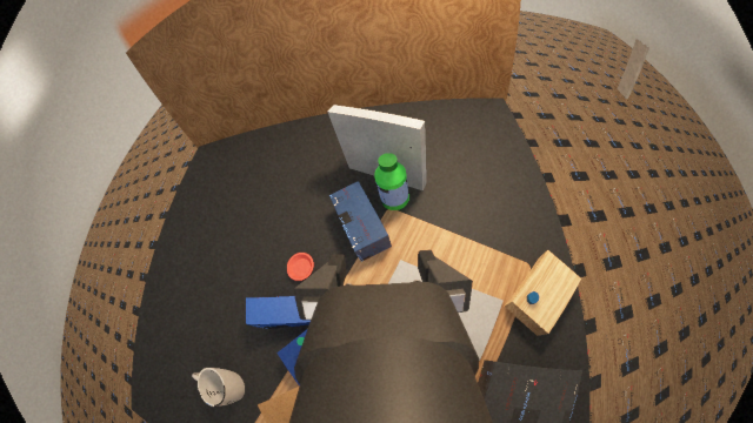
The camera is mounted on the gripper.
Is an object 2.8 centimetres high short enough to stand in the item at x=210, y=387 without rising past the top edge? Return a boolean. True
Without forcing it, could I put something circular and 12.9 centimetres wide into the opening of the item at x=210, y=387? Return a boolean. False
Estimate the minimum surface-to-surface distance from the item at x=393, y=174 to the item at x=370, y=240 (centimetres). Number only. 2.4
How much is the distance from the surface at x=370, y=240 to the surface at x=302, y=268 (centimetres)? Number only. 14.5
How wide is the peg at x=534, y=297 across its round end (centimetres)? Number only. 1.8
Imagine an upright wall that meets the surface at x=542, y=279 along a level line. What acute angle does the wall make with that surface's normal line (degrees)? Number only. 0
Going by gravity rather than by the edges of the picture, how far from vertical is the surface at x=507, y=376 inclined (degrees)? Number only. 90
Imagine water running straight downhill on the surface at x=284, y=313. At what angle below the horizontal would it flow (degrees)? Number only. 20
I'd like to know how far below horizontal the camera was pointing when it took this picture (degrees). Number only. 58
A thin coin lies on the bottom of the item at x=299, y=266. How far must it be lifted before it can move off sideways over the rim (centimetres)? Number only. 0.8
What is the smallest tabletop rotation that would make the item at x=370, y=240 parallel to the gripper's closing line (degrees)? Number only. 67
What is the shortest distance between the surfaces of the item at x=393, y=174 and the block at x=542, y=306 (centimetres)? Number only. 25.2
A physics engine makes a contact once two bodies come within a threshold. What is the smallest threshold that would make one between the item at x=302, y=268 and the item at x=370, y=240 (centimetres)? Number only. 7.8
